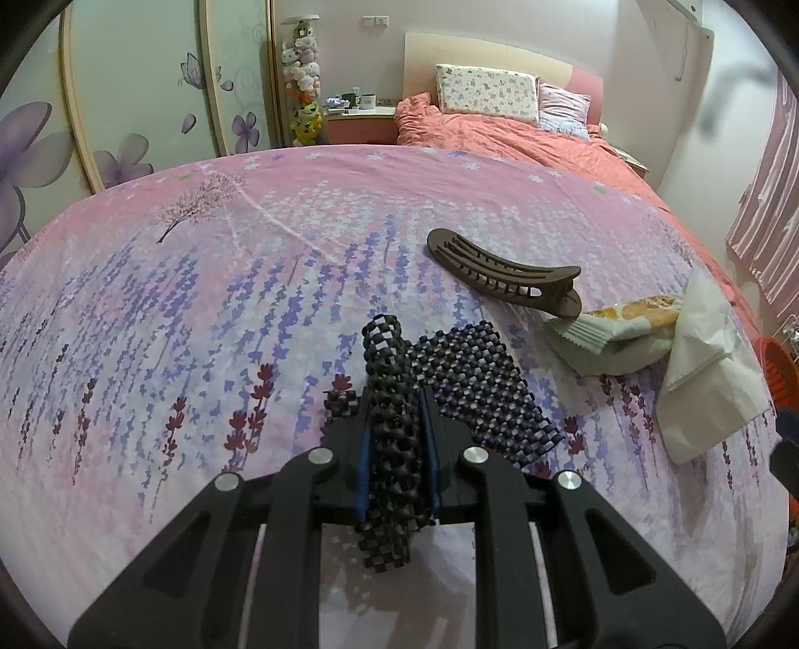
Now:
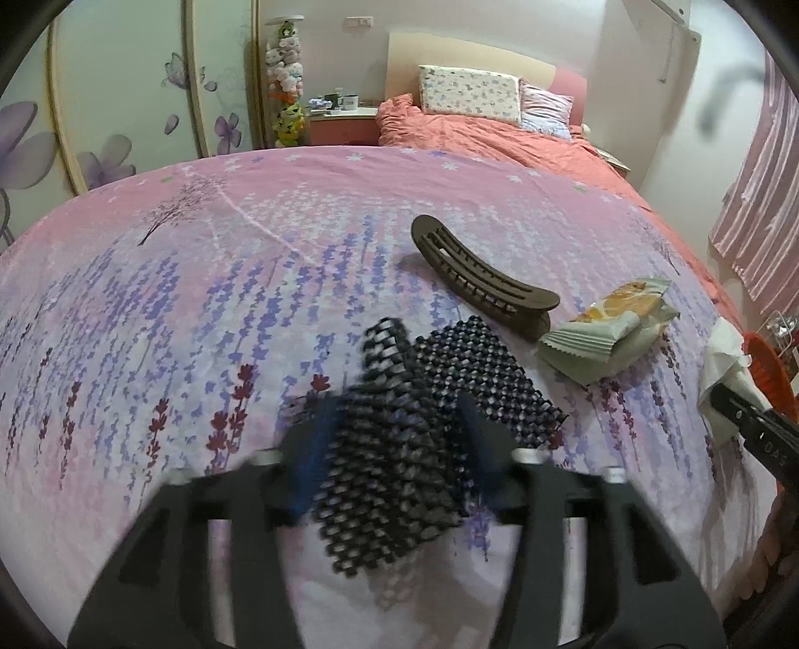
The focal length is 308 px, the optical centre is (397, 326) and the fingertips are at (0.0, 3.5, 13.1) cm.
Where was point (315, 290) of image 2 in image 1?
[337, 289]
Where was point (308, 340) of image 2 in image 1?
[330, 339]
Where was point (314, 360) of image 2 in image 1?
[336, 360]
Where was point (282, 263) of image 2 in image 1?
[304, 262]
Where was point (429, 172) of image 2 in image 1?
[450, 172]
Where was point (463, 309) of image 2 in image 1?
[485, 310]
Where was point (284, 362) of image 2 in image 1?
[306, 362]
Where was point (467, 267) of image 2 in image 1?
[491, 268]
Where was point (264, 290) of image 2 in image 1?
[285, 288]
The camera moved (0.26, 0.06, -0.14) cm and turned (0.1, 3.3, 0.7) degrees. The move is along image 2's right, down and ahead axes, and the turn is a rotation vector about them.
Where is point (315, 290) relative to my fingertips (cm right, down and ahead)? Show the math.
In image 1: (337, 289)
Lens distortion: small
Without the rotation = (337, 289) rotated by (-0.1, -3.3, -0.7) degrees = (318, 290)
Disparity in x = 318 - 315 = 3 px, too small to triangulate
Estimated depth ≈ 17.4 cm
Right of the camera ≈ -4.8 cm
Down from the camera ≈ -2.1 cm
Offset = (right, down, depth) - fingertips = (-4.8, -2.1, 17.4) - (0.0, 3.5, 13.1) = (-4.8, -5.6, 4.3) cm
Between the fingers? no
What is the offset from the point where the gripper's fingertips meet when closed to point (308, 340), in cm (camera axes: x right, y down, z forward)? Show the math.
In image 1: (330, 339)
Lens distortion: small
Without the rotation = (330, 339) rotated by (-0.1, -3.3, -0.7) degrees = (311, 341)
Disparity in x = 311 - 308 = 3 px, too small to triangulate
Estimated depth ≈ 15.1 cm
Right of the camera = (x - centre x) · depth / focal length = (308 - 397) · 15.1 / 308 = -4.4 cm
Down from the camera = (y - centre y) · depth / focal length = (340 - 326) · 15.1 / 308 = 0.7 cm
Offset = (right, down, depth) - fingertips = (-4.4, 0.7, 15.1) - (0.0, 3.5, 13.1) = (-4.4, -2.8, 2.0) cm
Between the fingers? no
